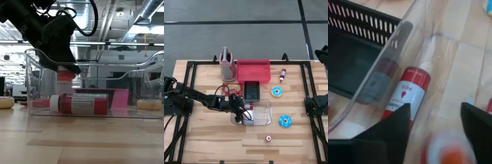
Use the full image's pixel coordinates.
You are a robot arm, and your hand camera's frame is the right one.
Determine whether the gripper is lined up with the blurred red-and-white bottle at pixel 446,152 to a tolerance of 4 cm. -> No
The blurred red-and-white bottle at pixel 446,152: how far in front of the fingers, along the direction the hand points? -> 42 mm or so.
